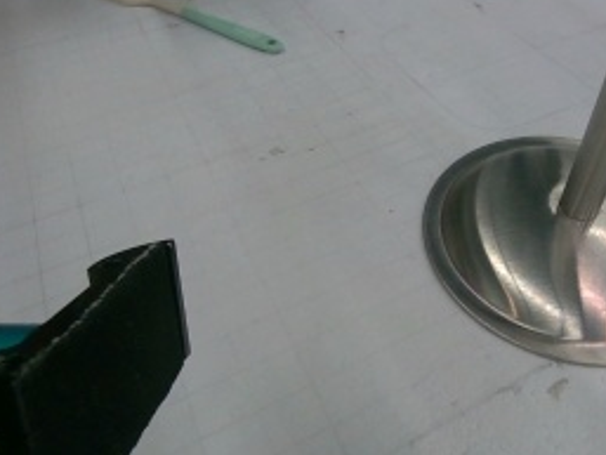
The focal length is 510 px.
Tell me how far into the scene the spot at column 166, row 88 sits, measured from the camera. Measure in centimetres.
37.1 cm
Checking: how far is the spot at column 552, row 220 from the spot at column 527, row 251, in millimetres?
26 mm
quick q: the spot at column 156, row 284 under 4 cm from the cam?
no
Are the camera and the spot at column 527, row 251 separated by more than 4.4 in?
yes
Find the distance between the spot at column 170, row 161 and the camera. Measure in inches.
12.5 in
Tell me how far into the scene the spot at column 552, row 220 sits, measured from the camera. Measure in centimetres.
24.6 cm
